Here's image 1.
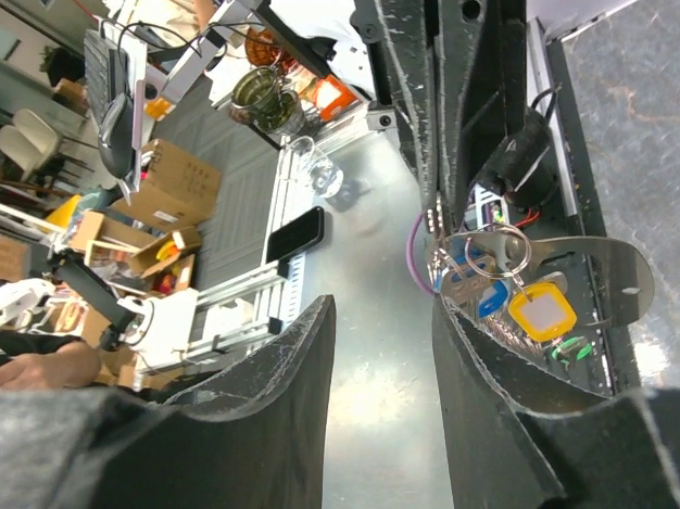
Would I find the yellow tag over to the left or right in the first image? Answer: Right
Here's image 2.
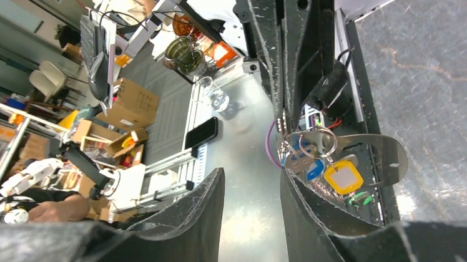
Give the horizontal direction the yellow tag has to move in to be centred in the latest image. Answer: Left
